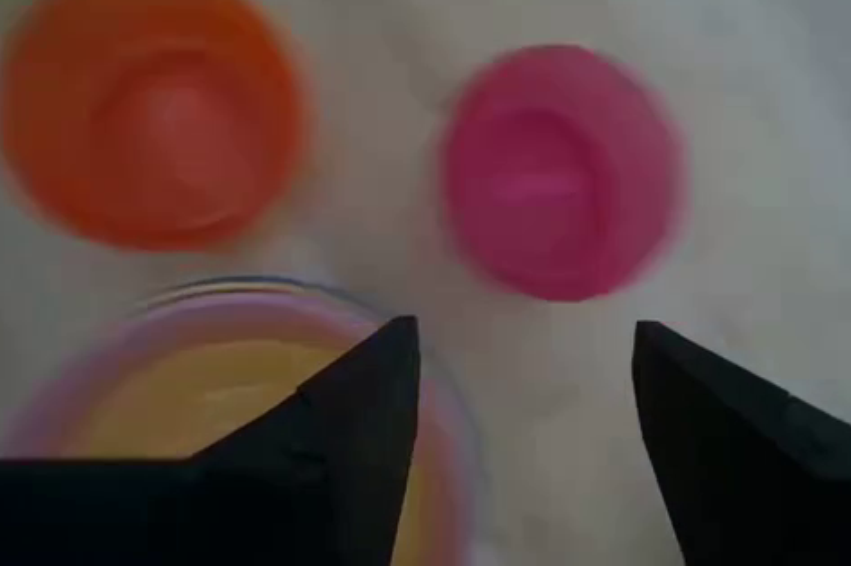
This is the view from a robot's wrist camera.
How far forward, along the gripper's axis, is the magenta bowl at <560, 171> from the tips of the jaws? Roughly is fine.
21 centimeters
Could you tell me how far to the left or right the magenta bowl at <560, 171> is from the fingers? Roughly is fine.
Right 4 centimeters
